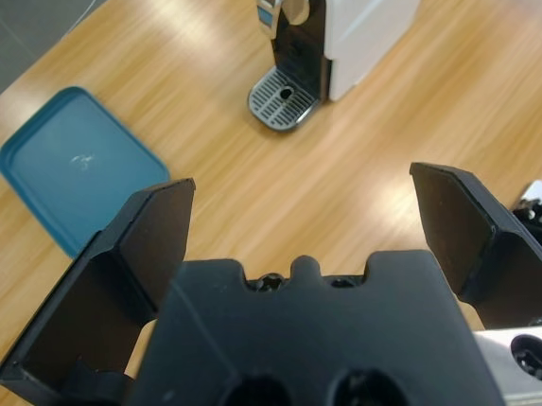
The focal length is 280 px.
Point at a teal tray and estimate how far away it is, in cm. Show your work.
Pixel: (72, 169)
Opposite edges: (27, 207), (124, 127)
Span in the image = sqrt((124 - 27)^2 + (207 - 127)^2) = 126 px
Physical span: about 17.3 cm
Depth = focal length * physical span / span in the image = 280 * 17.3 / 126 = 38.4 cm
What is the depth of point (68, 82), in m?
0.429
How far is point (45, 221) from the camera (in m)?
0.382
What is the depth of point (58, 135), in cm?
41.0
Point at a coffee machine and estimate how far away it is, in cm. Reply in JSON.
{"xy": [332, 19], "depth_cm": 25.3}
